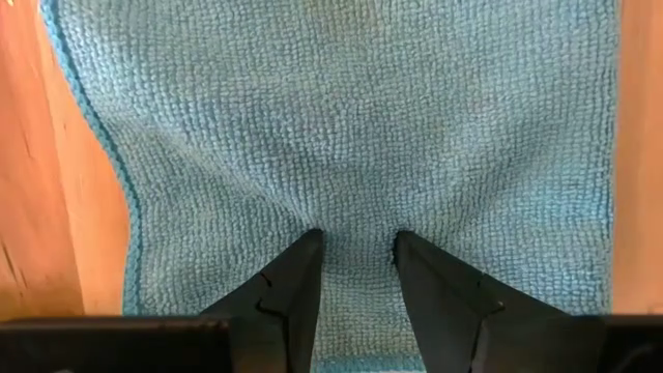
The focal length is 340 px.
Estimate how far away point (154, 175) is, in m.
0.102
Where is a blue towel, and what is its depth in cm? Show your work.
Position in the image: (354, 222)
Edges: (122, 186), (612, 186)
Size in the image = 612 - 122 = 490 px
True size ≈ 15.0 cm
Depth = focal length * true size / size in the image = 340 * 15.0 / 490 = 10.4 cm
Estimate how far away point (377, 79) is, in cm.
9.7
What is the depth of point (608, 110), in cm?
9.7
